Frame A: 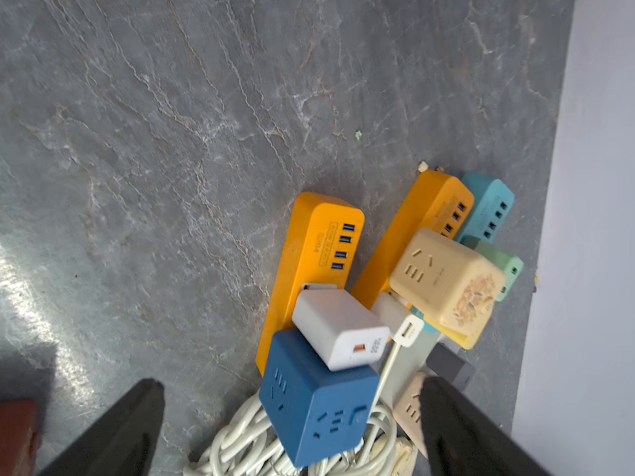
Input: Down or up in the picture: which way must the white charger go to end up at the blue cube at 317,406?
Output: down
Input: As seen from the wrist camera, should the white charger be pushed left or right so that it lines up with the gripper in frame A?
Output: left
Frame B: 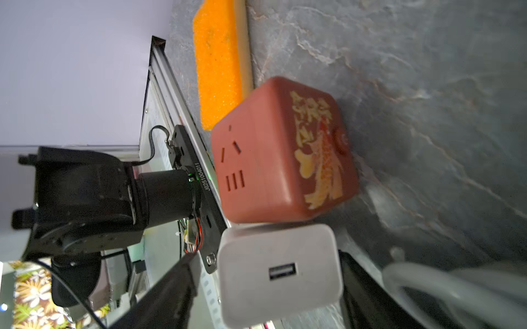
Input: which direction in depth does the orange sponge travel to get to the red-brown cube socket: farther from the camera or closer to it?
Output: closer
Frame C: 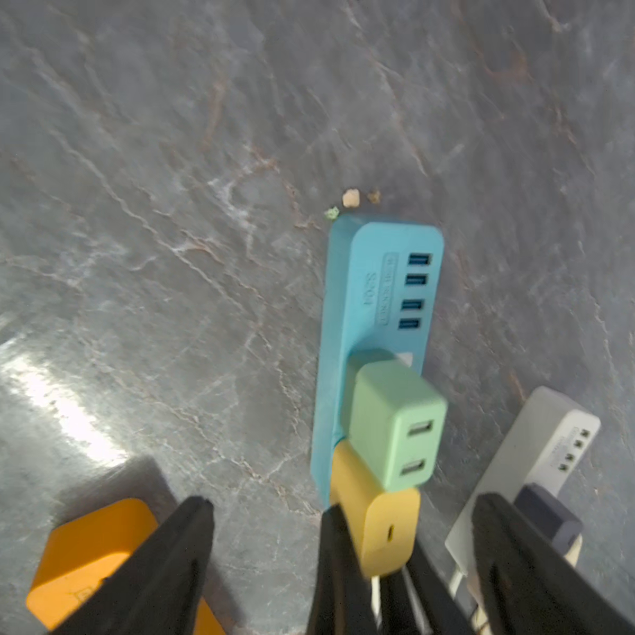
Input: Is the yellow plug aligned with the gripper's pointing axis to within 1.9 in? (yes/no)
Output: Yes
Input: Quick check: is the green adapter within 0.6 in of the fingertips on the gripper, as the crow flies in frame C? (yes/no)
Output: No
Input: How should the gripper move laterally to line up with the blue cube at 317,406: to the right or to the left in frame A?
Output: right
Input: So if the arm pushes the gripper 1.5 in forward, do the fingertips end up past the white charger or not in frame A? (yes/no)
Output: No
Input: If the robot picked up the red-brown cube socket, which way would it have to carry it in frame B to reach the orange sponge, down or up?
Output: up
